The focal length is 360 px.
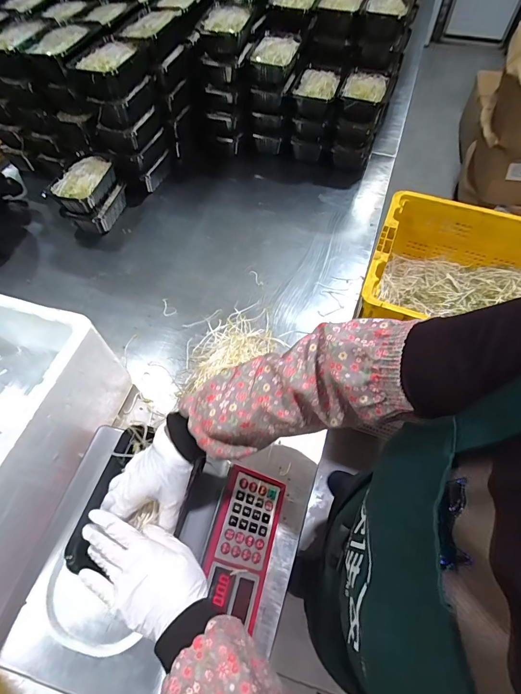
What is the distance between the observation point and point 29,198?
39.67 inches

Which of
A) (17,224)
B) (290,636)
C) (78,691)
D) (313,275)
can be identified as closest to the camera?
(78,691)

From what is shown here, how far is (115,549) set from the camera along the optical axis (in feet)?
1.34

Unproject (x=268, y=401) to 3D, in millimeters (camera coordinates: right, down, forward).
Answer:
(9, 61, 400)

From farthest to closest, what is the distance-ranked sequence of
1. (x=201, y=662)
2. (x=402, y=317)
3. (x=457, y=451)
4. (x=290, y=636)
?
1. (x=290, y=636)
2. (x=402, y=317)
3. (x=201, y=662)
4. (x=457, y=451)

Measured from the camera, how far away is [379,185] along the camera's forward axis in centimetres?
104.2

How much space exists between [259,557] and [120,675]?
0.676 ft

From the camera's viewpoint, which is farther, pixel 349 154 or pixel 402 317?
pixel 349 154

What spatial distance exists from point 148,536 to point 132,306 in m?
0.54

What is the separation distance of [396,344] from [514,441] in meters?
0.12

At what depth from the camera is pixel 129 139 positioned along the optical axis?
85.7 cm

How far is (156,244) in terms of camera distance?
0.91 m

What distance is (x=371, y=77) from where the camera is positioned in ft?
3.07

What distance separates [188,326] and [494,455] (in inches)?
25.25

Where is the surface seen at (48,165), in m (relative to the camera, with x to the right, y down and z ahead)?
(-0.604, -0.518, 1.015)

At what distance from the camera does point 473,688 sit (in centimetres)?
20.6

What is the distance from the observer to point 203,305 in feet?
2.66

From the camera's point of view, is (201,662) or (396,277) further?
(396,277)

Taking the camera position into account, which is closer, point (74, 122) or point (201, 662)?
point (201, 662)

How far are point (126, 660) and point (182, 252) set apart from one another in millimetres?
763

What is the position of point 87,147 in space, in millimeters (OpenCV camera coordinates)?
(-446, -514, 917)

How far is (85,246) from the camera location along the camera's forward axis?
0.92 m

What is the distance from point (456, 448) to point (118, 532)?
367 millimetres
